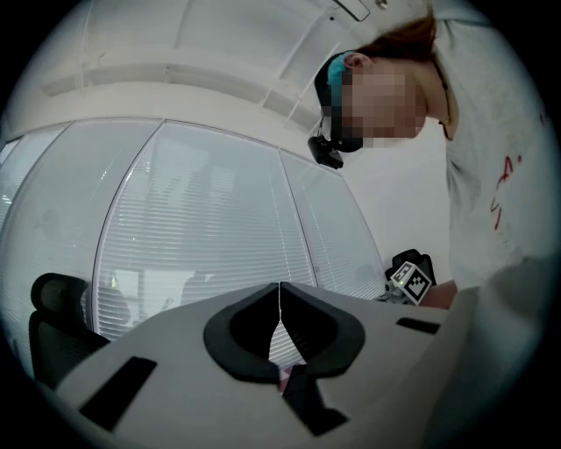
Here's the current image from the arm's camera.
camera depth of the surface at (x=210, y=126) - 92.2 centimeters
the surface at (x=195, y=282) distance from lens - 46.3 centimeters
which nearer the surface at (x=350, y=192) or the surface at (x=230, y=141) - the surface at (x=230, y=141)
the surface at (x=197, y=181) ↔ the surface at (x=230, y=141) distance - 54.1 centimeters
